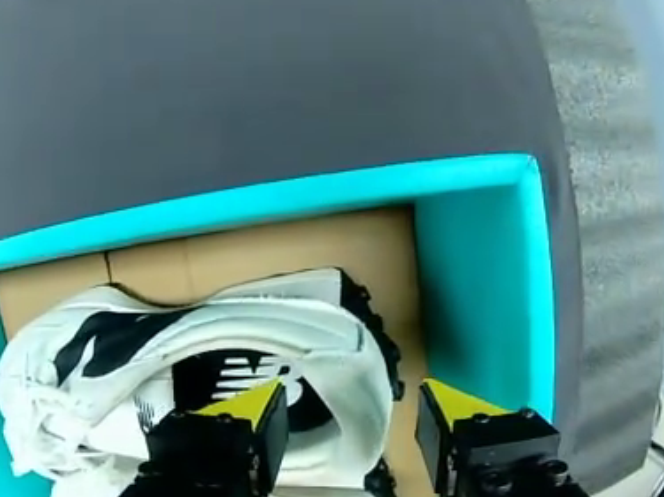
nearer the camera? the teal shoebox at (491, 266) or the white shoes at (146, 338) teal shoebox
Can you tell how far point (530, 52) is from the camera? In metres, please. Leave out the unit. 0.23
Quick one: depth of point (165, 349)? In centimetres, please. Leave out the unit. 14
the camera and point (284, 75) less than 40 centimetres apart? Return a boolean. True
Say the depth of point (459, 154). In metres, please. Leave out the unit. 0.23
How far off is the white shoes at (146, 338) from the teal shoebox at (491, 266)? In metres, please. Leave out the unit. 0.15
